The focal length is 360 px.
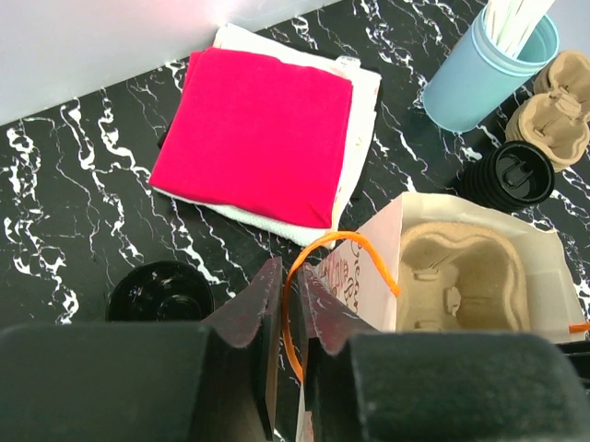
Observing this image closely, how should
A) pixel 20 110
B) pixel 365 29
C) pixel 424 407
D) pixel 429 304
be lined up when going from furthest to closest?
pixel 365 29 > pixel 20 110 > pixel 429 304 > pixel 424 407

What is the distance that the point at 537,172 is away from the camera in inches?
18.89

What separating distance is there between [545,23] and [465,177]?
217mm

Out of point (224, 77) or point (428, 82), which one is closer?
point (224, 77)

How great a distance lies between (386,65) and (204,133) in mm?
341

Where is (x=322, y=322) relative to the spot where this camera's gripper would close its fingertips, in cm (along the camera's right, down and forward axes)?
(0.8, 0.4, -6.5)

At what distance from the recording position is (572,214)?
56.4cm

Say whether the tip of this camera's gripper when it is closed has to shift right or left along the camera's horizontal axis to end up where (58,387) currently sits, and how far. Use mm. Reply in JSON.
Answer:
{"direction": "left", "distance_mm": 18}

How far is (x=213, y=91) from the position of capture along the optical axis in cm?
47.1

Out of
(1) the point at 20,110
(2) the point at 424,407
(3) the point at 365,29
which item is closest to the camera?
(2) the point at 424,407

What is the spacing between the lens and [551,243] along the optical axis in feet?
0.811

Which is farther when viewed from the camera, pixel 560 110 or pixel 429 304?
pixel 560 110

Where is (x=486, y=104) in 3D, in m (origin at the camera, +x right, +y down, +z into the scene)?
(0.271, -0.171, 0.508)

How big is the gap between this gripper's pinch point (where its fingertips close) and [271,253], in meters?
0.329

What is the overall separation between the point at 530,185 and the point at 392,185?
0.598 feet

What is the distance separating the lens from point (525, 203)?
461mm

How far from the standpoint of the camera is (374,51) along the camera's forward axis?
601mm

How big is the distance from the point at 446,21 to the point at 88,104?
616mm

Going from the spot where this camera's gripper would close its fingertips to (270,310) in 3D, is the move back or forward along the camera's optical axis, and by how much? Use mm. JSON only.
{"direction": "back", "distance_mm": 54}

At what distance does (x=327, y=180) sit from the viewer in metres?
0.460

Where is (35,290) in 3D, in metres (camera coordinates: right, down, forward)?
(-0.310, 0.079, 0.422)

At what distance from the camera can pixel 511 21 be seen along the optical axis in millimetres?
463

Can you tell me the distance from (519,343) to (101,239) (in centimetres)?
49.5

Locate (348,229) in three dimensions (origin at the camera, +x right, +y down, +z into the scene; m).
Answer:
(0.073, 0.007, 0.501)

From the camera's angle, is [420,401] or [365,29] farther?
[365,29]

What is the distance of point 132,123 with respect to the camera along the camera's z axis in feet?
1.643

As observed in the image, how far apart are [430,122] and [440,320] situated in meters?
0.399
